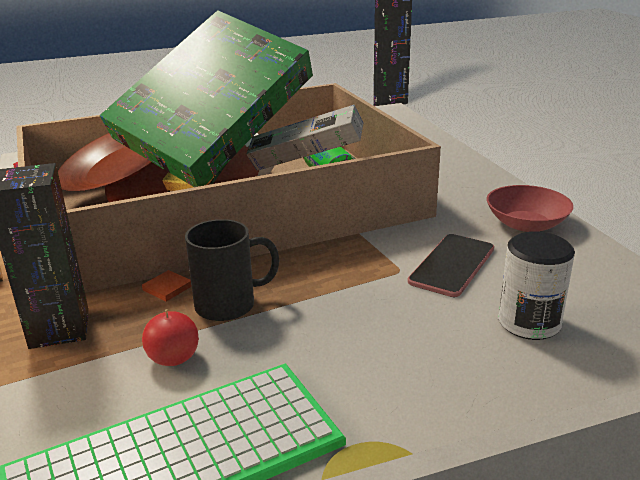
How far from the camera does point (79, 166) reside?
1.14 metres

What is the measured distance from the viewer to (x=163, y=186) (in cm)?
109.5

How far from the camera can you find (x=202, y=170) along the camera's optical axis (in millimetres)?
979

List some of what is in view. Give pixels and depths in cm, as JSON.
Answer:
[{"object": "can", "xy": [535, 284], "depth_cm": 75.5}, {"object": "mug", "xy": [224, 268], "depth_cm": 80.7}]

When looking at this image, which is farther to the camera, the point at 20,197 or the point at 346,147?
the point at 346,147

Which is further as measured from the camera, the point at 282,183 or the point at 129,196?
the point at 129,196

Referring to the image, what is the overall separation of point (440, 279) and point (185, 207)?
35.6 cm

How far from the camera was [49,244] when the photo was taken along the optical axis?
29.30 inches

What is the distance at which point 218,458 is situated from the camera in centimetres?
61.9

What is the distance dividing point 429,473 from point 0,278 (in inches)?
27.80

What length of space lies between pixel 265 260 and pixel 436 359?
0.31m

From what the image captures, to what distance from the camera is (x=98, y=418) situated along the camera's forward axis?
693 millimetres

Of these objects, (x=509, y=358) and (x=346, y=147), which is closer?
(x=509, y=358)

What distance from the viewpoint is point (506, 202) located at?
108.9cm

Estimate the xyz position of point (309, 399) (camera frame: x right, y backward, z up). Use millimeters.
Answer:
(-11, -691, -164)

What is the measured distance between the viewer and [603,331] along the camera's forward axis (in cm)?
80.5

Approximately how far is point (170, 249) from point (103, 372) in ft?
0.72

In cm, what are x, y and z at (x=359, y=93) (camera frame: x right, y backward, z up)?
(23.5, -400.7, 87.3)
